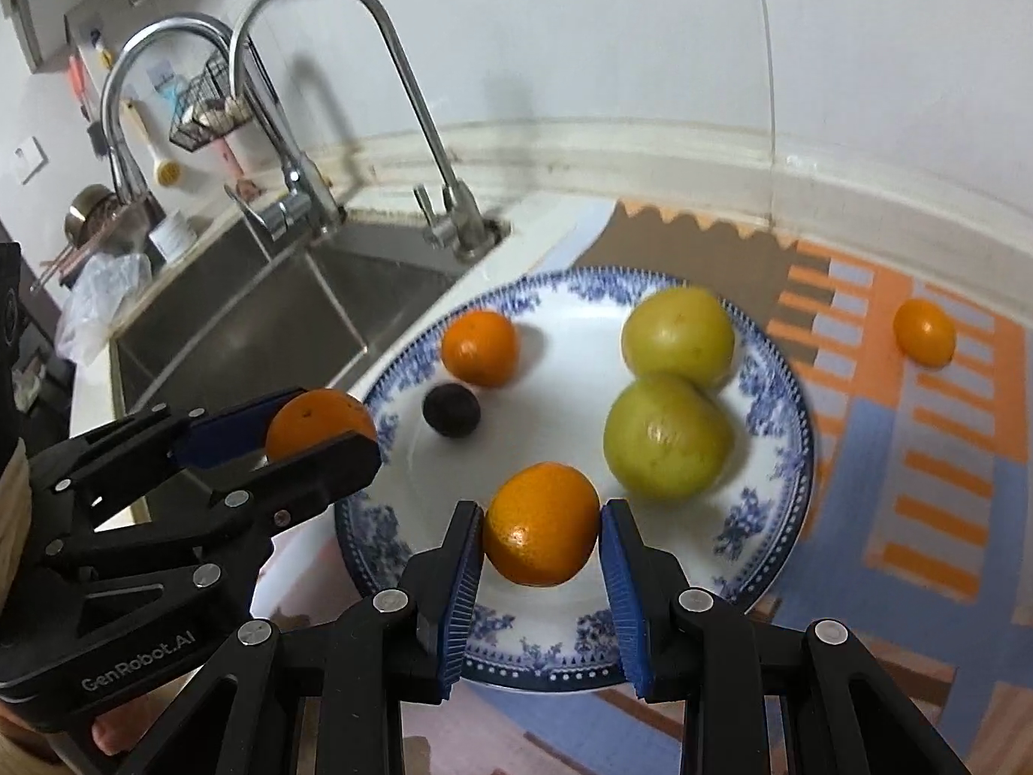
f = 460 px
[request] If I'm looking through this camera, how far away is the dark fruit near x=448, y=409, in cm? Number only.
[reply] 21.1
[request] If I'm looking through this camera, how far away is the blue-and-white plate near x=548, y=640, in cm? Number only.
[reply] 14.5
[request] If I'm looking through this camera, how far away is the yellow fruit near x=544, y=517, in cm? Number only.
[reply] 11.2
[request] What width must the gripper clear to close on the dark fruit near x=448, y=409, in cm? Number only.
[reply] 2.8
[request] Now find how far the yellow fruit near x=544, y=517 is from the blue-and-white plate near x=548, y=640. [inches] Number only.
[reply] 2.6
